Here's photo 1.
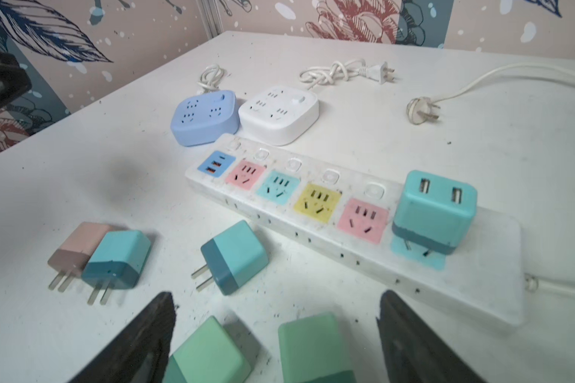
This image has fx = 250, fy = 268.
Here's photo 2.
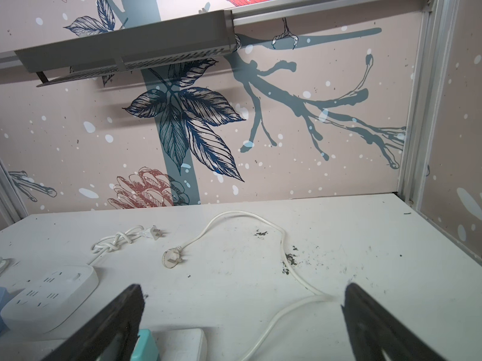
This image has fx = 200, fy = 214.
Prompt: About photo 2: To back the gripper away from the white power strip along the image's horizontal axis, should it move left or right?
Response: right

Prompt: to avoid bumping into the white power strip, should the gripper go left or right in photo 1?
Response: left

